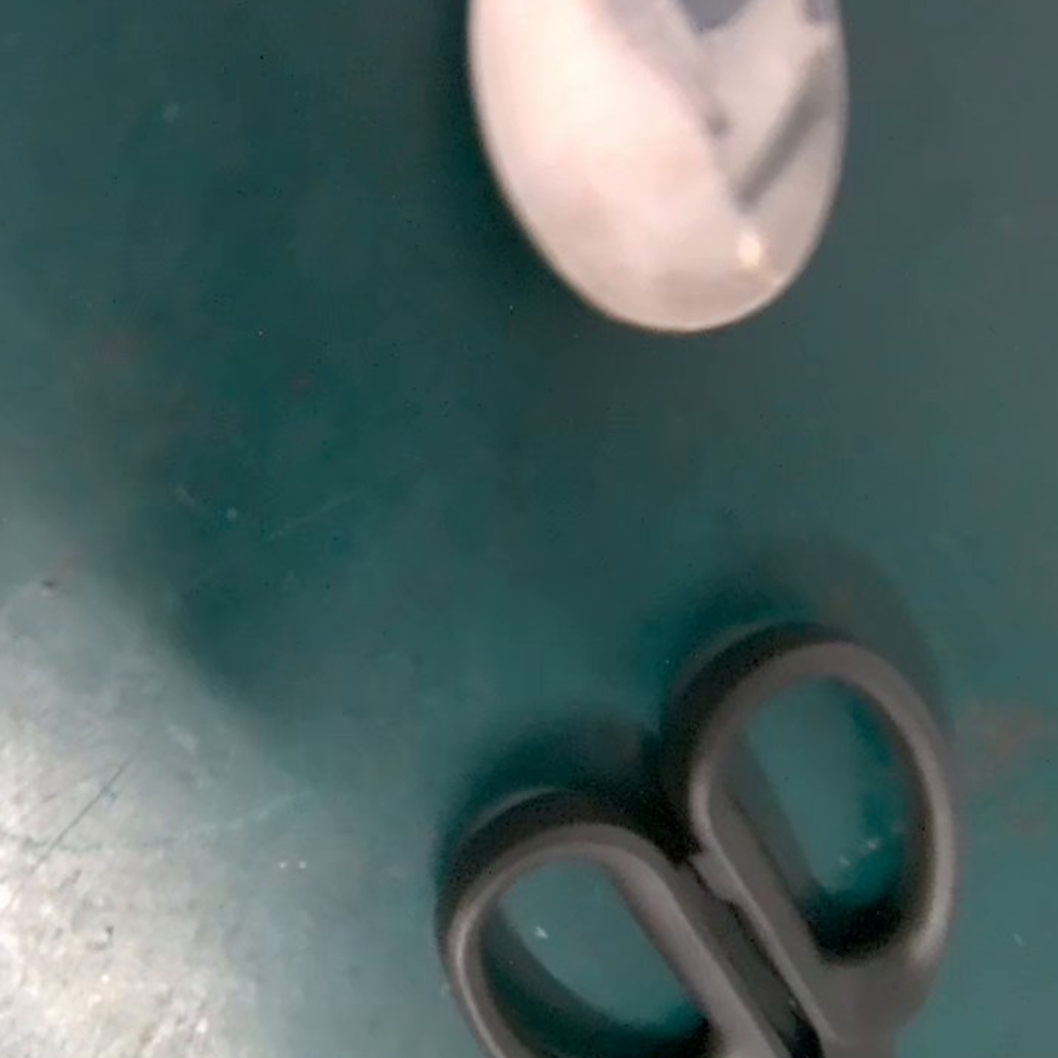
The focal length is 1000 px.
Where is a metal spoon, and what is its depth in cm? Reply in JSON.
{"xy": [655, 3], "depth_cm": 9.2}
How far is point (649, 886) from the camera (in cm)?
12.9
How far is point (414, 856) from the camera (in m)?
0.13
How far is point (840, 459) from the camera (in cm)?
12.6
